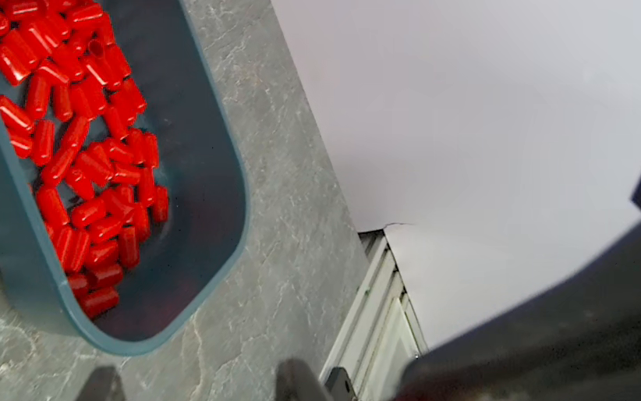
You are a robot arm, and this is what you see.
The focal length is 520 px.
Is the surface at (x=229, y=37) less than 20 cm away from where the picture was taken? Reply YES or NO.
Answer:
NO
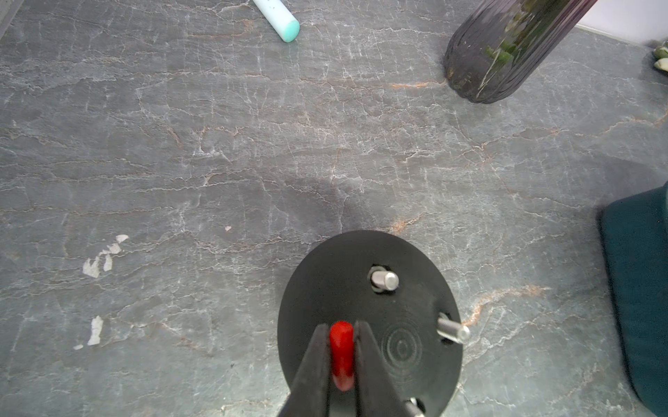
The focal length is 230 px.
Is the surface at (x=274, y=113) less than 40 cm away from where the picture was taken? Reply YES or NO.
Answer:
YES
